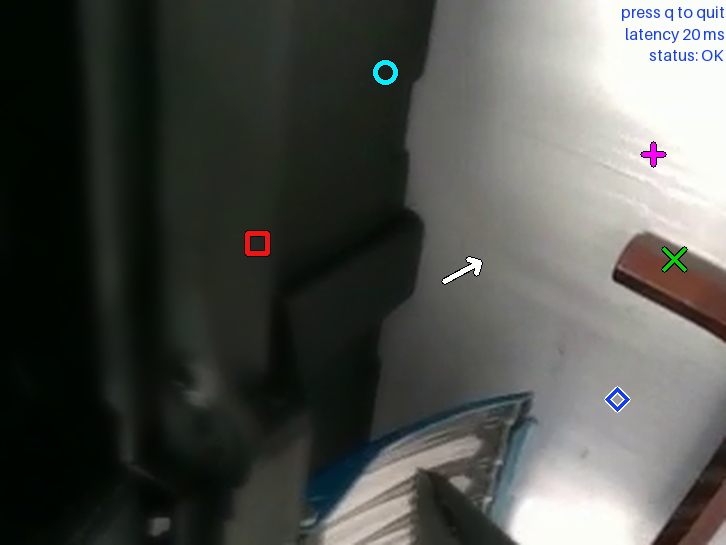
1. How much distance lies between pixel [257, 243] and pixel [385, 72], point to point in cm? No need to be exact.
approximately 8 centimetres
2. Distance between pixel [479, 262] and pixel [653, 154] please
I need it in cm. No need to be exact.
approximately 5 centimetres
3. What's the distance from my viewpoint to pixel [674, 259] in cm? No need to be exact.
approximately 19 centimetres
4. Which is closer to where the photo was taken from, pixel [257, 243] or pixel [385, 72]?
pixel [257, 243]
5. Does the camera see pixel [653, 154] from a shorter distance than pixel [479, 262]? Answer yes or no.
yes
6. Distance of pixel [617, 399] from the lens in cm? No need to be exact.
approximately 21 centimetres
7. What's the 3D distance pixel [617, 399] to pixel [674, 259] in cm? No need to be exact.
approximately 4 centimetres
